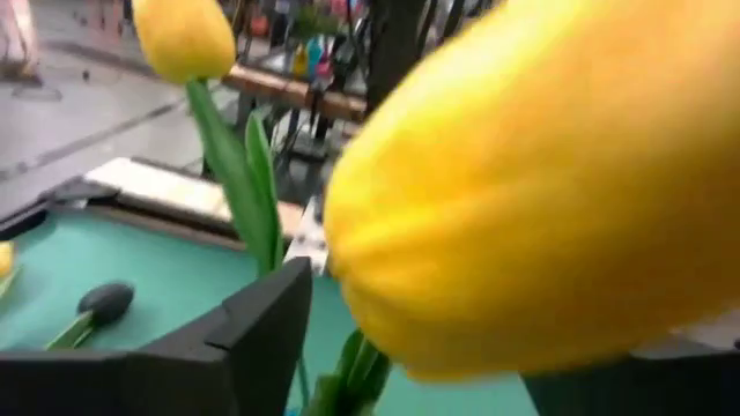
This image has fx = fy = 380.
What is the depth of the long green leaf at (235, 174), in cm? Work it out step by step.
True size: about 1.3 cm
Opposite edges: (220, 181), (249, 169)
Apparent size = sqrt((249 - 220)^2 + (181 - 169)^2) = 31 px
Depth = focal length * true size / apparent size = 380 * 1.3 / 31 = 15.9 cm
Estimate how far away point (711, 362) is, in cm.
4.7
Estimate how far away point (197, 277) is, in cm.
42.2
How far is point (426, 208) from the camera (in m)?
0.050
